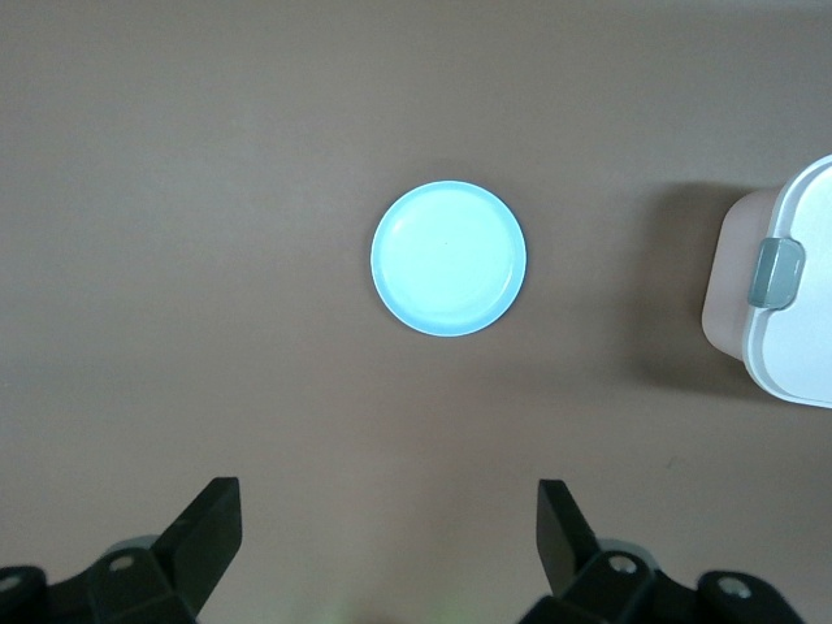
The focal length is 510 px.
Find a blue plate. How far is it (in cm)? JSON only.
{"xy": [449, 246], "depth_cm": 61.6}
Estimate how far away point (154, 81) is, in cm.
60.1
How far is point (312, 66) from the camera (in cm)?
59.4
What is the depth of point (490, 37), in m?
0.58
